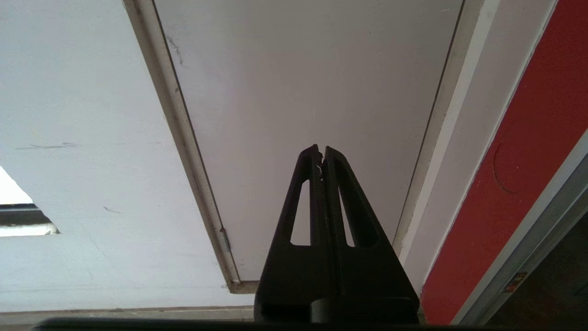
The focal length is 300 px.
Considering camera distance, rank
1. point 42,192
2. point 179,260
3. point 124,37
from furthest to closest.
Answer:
point 179,260 → point 42,192 → point 124,37

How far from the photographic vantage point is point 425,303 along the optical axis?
3.215 ft

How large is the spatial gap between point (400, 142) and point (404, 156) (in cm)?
4.4

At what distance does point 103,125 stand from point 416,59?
62.4 cm

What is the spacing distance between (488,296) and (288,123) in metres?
0.61

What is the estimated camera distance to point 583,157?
424 mm

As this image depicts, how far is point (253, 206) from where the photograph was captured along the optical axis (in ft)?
2.62

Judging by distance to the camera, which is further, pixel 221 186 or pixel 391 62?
pixel 221 186

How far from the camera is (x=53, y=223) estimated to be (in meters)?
0.80

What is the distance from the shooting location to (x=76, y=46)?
0.50m

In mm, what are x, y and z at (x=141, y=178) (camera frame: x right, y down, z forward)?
(-353, 26, 692)

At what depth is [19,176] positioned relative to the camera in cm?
69.3

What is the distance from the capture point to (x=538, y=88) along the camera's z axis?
0.50 metres

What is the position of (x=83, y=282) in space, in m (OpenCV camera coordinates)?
(-0.707, 0.388, 0.997)

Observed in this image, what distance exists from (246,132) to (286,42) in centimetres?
20.9

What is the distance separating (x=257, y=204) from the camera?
794 millimetres

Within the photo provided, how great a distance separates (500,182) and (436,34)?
0.32 meters

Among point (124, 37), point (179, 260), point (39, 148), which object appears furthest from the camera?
point (179, 260)

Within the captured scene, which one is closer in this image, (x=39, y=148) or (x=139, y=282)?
(x=39, y=148)

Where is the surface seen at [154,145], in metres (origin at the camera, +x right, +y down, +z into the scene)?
(-0.296, -0.045, 0.634)

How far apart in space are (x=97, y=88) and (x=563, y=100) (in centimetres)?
78.2

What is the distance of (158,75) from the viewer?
1.812 feet

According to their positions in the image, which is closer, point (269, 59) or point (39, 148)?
point (269, 59)
